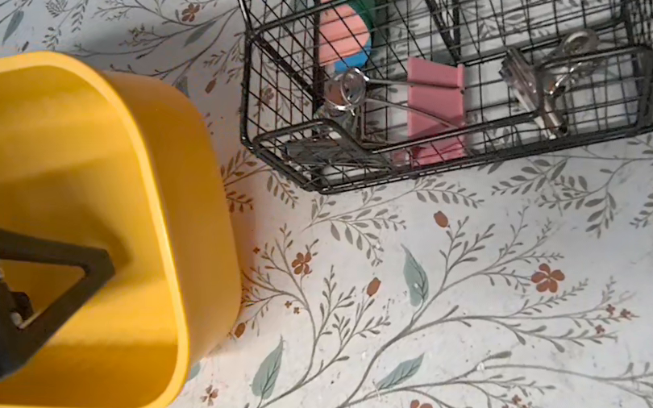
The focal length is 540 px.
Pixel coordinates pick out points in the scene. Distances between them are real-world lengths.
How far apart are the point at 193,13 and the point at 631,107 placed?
322 millimetres

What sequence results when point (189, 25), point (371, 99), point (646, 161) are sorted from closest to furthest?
point (646, 161) → point (371, 99) → point (189, 25)

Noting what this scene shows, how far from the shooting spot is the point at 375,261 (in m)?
0.30

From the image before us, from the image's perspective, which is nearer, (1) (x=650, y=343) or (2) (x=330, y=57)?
(1) (x=650, y=343)

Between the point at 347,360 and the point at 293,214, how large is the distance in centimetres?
9.2

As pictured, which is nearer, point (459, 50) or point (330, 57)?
point (459, 50)

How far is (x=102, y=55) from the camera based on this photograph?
47.2 centimetres

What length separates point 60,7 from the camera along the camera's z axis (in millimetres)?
519

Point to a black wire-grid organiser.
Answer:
[465,40]

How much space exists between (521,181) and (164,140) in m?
0.18

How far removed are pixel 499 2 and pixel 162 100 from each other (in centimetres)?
19.5

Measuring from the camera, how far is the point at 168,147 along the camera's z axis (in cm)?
27.5

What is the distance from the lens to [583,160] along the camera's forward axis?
26.4cm

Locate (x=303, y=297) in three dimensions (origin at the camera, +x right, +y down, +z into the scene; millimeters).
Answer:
(-11, 50, 316)

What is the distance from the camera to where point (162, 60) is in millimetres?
438

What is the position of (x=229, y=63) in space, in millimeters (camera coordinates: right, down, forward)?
(-64, -91, 406)

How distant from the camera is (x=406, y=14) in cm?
34.3

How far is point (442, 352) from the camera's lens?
267mm
